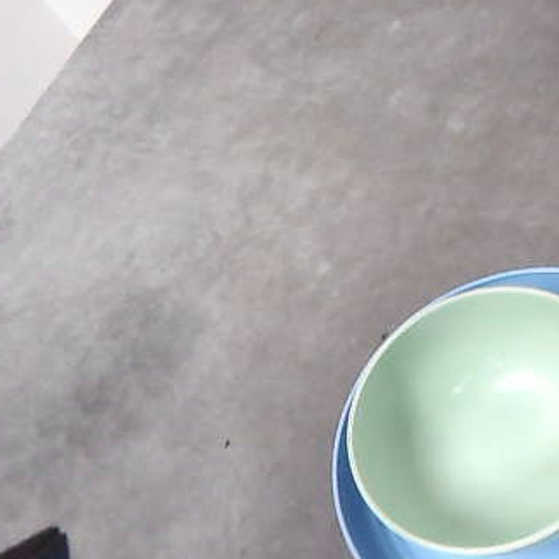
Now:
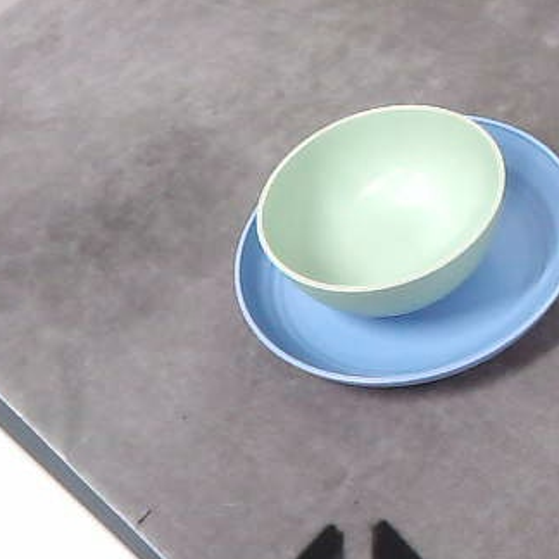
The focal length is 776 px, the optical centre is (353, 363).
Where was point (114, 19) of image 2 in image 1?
[58, 191]
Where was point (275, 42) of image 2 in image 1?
[203, 183]
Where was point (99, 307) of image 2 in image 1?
[93, 498]
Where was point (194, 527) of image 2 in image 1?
out of view
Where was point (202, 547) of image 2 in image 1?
out of view
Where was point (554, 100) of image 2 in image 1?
[469, 189]
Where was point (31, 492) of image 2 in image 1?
out of view
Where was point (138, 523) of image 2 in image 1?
out of view
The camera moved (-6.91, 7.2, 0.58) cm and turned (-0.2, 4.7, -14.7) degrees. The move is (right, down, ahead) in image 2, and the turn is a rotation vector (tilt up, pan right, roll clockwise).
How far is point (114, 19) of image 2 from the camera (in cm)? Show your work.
Match in image 1: (58, 191)
Lens distortion: small
Corrected for the turn = (58, 191) rotated by (0.2, -4.7, 14.7) degrees = (39, 103)
Disparity in y = 103 - 19 = 84 px
Pixels from centre = 103 - 363 = -260 px
Depth = (focal length · move down - pixels from centre · move ahead) / disparity = (776 · 7.2 - (-260) · 0.58) / 84 = (5587.2 - (-150.8)) / 84 = 5738 / 84 = 68.3 cm
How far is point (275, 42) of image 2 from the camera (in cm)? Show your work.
Match in image 1: (203, 183)
Lens distortion: small
Corrected for the turn = (203, 183) rotated by (0.2, -4.7, 14.7) degrees = (189, 136)
Disparity in y = 136 - 42 = 94 px
Pixels from centre = 136 - 363 = -227 px
Depth = (focal length · move down - pixels from centre · move ahead) / disparity = (776 · 7.2 - (-227) · 0.58) / 94 = (5587.2 - (-131.66)) / 94 = 5718.86 / 94 = 60.8 cm
